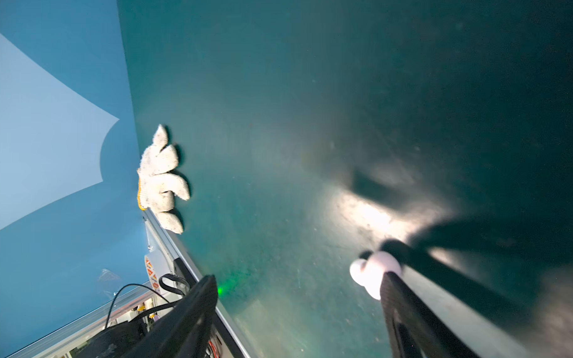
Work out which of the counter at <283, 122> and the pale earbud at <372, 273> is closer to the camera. The pale earbud
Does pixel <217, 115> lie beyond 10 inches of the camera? No
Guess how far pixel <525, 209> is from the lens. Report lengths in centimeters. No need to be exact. 7 centimeters
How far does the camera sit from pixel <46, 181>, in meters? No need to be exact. 0.40 meters
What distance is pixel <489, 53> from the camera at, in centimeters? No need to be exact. 6 centimeters
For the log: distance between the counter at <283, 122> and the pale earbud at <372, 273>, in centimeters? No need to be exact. 10 centimeters
